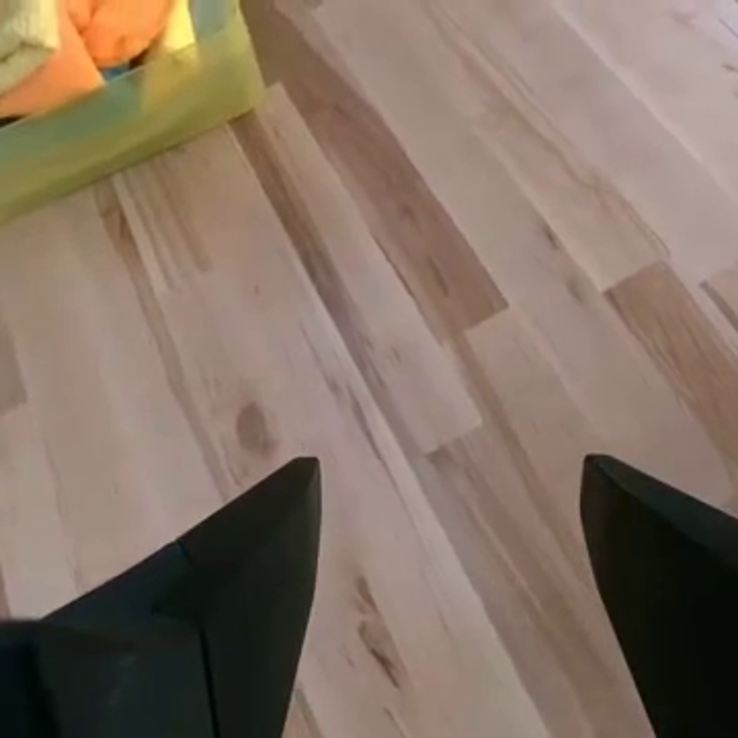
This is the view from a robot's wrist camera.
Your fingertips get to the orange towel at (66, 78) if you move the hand 19.8 cm left, 8.0 cm up and 31.3 cm forward.
